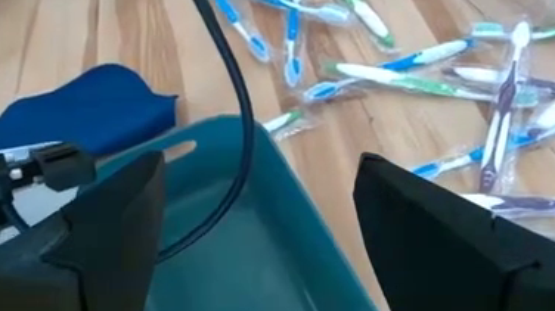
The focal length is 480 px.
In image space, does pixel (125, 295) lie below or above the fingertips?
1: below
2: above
1
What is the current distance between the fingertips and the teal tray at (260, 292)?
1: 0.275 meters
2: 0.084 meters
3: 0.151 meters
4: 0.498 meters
1
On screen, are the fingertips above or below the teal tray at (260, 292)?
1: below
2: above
2
